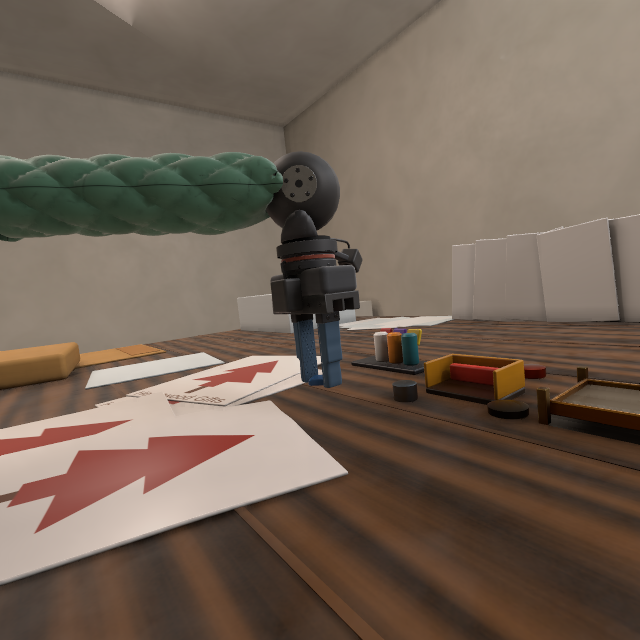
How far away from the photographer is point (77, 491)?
0.286 meters

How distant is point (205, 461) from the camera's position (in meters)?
0.313

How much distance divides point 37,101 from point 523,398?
312.0cm

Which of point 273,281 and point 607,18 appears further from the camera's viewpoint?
point 607,18

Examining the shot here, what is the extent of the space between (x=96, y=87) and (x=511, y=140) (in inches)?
102.57

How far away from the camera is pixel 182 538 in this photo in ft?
0.729

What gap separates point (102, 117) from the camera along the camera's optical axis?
8.316 ft

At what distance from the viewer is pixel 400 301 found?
8.364ft

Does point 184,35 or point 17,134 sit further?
point 17,134

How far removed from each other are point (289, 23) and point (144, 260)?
69.16 inches

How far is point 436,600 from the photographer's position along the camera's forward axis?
161 millimetres

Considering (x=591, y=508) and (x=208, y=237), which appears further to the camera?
(x=208, y=237)

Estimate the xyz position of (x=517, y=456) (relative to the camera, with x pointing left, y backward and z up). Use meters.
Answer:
(-0.147, -0.277, -0.101)

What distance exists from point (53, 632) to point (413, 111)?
261.9cm

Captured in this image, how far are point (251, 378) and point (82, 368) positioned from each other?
62.2cm

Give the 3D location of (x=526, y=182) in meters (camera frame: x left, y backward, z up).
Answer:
(-1.004, -1.811, 0.668)

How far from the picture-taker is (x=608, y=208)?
1.570 metres

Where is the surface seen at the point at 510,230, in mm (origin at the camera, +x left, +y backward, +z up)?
(-972, -1902, 457)

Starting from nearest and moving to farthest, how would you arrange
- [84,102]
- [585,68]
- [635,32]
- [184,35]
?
[635,32] → [585,68] → [184,35] → [84,102]

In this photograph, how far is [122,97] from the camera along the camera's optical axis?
2.607m

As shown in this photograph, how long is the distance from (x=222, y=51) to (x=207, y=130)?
0.778 m

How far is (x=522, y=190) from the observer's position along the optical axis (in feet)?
6.006

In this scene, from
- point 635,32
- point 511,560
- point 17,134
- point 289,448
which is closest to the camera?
point 511,560
